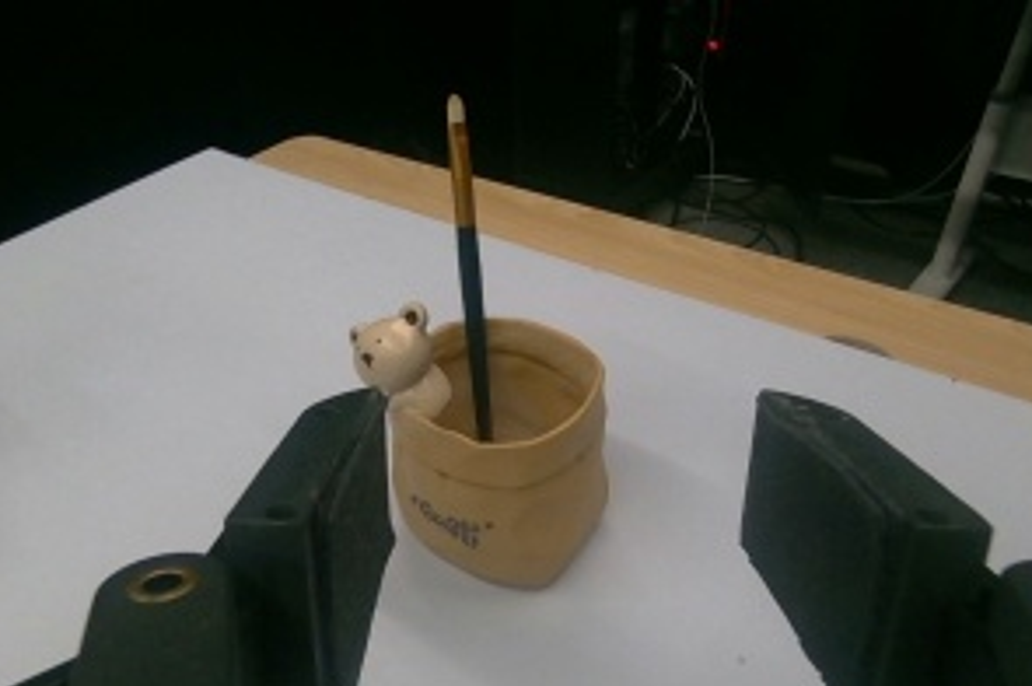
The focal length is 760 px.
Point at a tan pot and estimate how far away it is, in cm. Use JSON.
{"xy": [505, 498], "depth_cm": 25.5}
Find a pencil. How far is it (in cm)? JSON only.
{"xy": [470, 271], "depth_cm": 27.8}
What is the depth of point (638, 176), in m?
1.85
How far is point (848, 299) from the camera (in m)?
0.45
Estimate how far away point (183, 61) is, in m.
0.93
